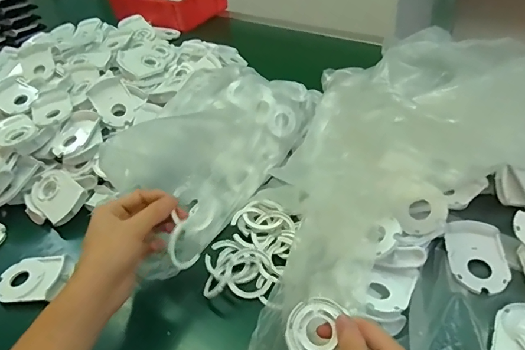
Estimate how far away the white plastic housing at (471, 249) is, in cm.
42.9
